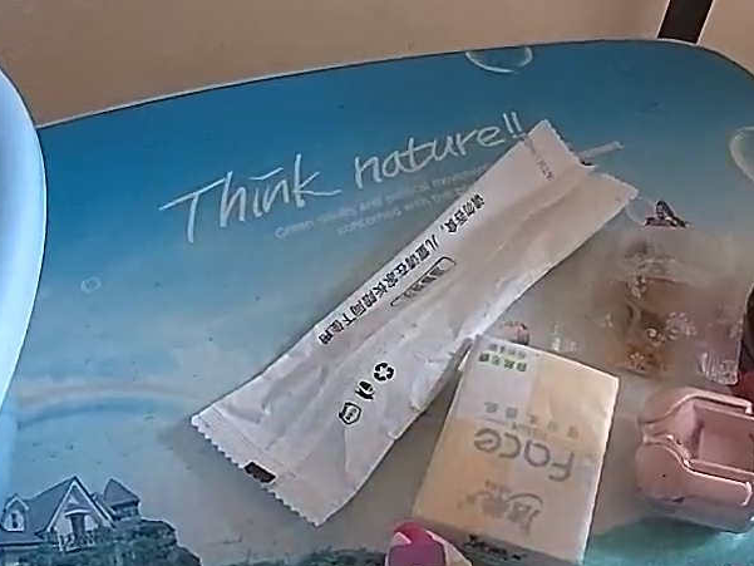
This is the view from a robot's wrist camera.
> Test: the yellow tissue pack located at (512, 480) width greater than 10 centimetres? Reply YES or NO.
NO
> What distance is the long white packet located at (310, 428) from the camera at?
22.2 centimetres
